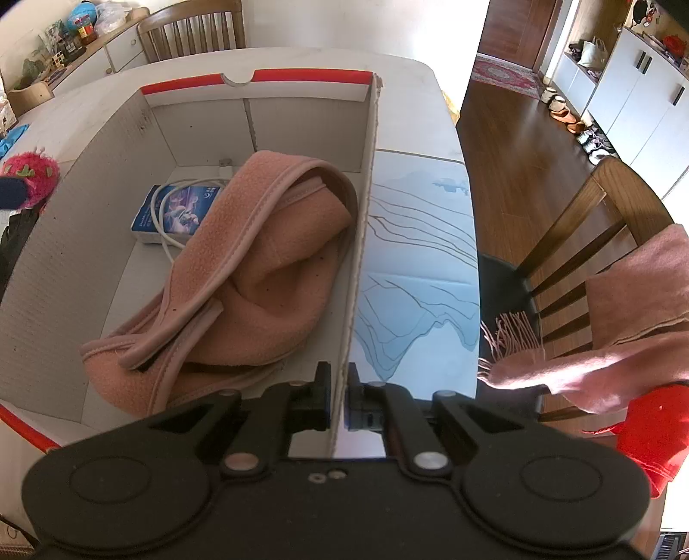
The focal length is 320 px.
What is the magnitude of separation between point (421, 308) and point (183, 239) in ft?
0.623

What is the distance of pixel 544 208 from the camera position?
1258mm

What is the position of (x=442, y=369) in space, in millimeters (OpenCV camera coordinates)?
(71, 52, 212)

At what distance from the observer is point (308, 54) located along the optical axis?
413 millimetres

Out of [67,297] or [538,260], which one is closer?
[67,297]

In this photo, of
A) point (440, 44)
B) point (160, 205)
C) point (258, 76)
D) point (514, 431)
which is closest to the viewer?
point (514, 431)

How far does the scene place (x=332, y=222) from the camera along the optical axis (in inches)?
8.10

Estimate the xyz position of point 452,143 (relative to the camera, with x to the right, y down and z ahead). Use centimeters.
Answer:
(12.7, -17.0, 31.6)

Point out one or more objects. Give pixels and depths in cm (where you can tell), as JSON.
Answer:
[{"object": "cardboard box", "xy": [78, 241], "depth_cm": 18.0}, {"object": "table", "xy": [414, 207], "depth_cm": 27.1}, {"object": "pink fleece cloth", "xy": [259, 276], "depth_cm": 17.7}, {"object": "packet", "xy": [172, 211], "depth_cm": 23.1}, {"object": "cable", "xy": [166, 241]}]

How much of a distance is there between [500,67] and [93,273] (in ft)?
9.810

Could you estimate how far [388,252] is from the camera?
25.1cm

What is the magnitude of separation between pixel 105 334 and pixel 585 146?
8.102 feet

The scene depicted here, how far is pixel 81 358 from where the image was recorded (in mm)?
192

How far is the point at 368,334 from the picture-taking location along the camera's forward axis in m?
0.222

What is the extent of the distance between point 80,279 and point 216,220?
0.449 feet

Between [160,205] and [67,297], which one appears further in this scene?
[160,205]

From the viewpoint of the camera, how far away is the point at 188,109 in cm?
22.6

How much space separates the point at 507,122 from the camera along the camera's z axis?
1563 millimetres
